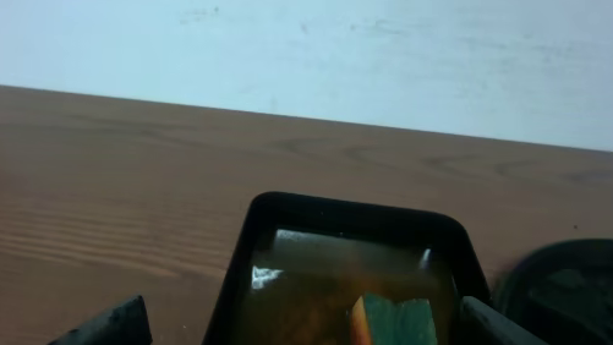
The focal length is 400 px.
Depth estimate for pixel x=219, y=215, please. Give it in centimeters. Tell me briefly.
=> Seen from the camera, pixel x=219, y=215 lies at a depth of 38.8 centimeters.
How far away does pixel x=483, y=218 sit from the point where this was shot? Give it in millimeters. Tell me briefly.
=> Pixel x=483, y=218 lies at roughly 426 millimeters from the camera.
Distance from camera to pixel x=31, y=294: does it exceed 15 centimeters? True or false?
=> true
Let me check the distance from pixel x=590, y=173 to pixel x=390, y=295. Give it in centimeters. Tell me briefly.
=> From pixel x=590, y=173 to pixel x=390, y=295 it is 40.3 centimeters.
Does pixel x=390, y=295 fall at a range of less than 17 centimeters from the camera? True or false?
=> false
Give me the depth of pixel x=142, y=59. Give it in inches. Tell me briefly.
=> In this image, the depth of pixel x=142, y=59 is roughly 22.9 inches.
